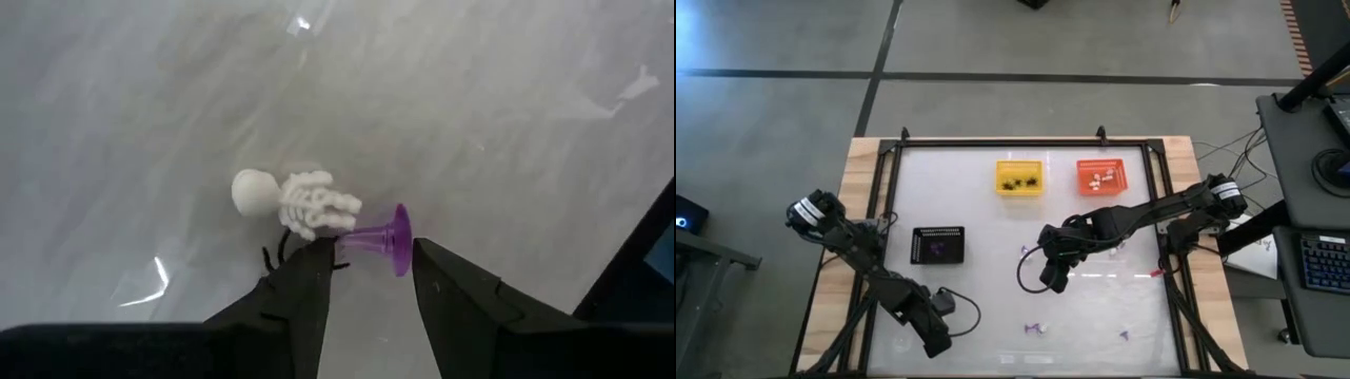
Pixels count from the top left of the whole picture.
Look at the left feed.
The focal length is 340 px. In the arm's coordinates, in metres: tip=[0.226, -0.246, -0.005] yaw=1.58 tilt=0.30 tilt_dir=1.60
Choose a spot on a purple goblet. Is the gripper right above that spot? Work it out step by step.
Purple goblet: pixel (381, 239)
Where the gripper would land: (371, 252)
Error right in the picture ≈ 0.002 m
Error up in the picture ≈ 0.006 m
Picture right, in the arm's axes = (cos(yaw), sin(yaw)) = (cos(1.58), sin(1.58)) = (-0.009, 1.000)
Picture up, in the arm's axes = (-sin(yaw), cos(yaw)) = (-1.000, -0.009)
Move = error right · picture right + error up · picture up = 0.002 · (-0.009, 1.000) + 0.006 · (-1.000, -0.009) = (-0.006, 0.002) m
Goal = tip + move = (0.226, -0.246) + (-0.006, 0.002) = (0.220, -0.244) m
Distance to move = √((-0.006)² + 0.002²) = 0.006 m
Lined up (within 0.02 m)? 0.006 < 0.02, so yes
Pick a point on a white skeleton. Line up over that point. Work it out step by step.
White skeleton: pixel (297, 200)
Where the gripper would land: (371, 252)
Error right in the picture ≈ -0.024 m
Error up in the picture ≈ 0.023 m
Picture right, in the arm's axes = (cos(yaw), sin(yaw)) = (cos(1.58), sin(1.58)) = (-0.009, 1.000)
Picture up, in the arm's axes = (-sin(yaw), cos(yaw)) = (-1.000, -0.009)
Move = error right · picture right + error up · picture up = -0.024 · (-0.009, 1.000) + 0.023 · (-1.000, -0.009) = (-0.023, -0.024) m
Goal = tip + move = (0.226, -0.246) + (-0.023, -0.024) = (0.203, -0.270) m
Distance to move = √((-0.023)² + (-0.024)²) = 0.033 m
Lined up already (within 0.02 m)? 0.033 ≥ 0.02, so no
